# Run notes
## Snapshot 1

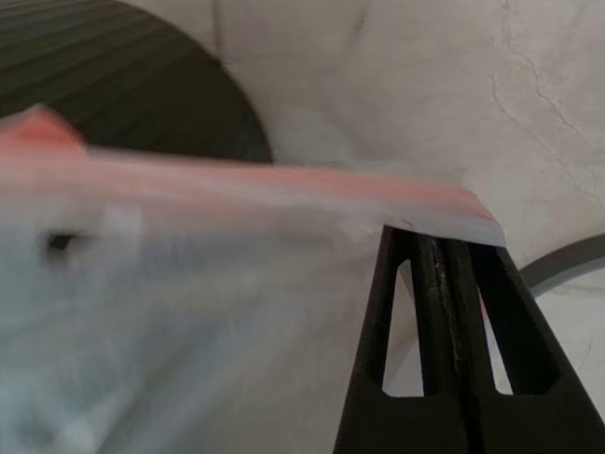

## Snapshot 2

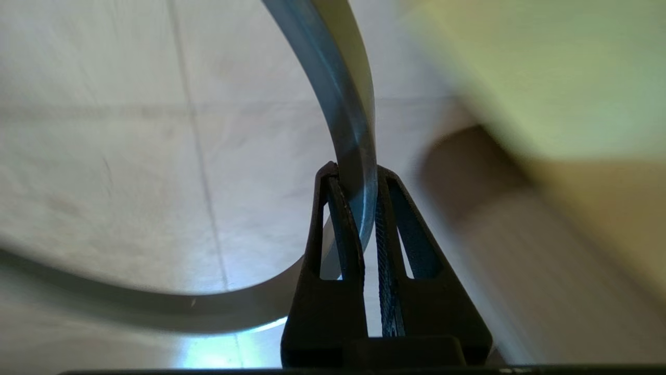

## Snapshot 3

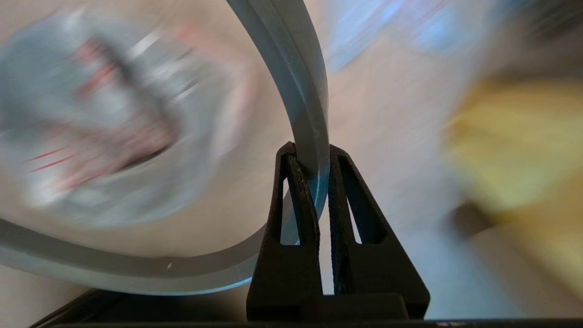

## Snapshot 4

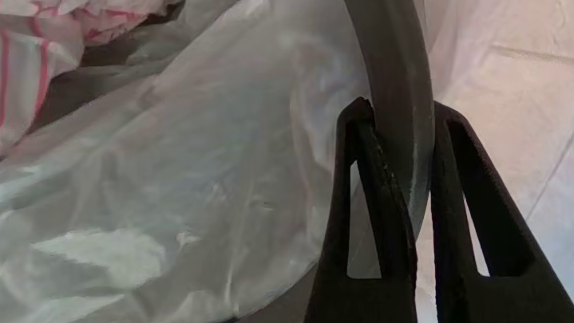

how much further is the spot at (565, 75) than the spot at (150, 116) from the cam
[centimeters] 21.3 cm
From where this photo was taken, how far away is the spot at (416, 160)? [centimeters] 11.2 cm
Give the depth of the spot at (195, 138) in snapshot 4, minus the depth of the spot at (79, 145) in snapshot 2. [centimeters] -6.2 cm
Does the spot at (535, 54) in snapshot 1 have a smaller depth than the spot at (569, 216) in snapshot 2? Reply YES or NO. NO
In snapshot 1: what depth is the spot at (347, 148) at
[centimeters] 33.9 cm
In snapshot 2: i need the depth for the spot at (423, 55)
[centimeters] 29.4 cm
